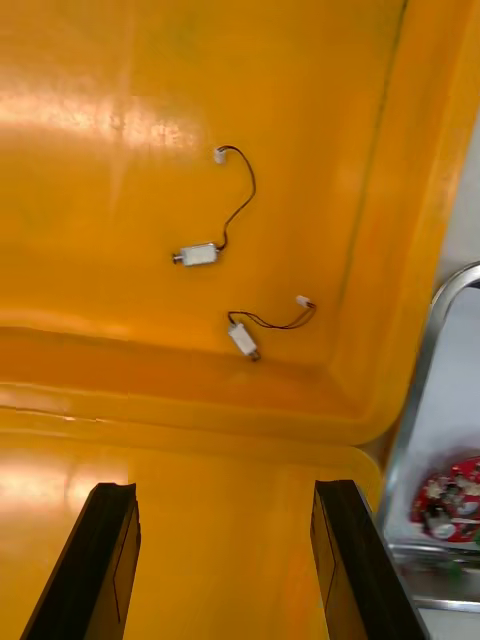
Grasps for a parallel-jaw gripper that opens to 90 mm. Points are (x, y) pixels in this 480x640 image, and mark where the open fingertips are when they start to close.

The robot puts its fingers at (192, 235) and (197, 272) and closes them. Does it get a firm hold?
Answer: Yes

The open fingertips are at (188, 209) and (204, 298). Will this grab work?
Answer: Yes

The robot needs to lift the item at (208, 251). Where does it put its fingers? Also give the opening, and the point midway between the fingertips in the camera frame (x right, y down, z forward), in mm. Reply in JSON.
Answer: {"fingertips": [[192, 227], [199, 280]], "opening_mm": 33, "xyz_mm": [-22, -35, 247]}

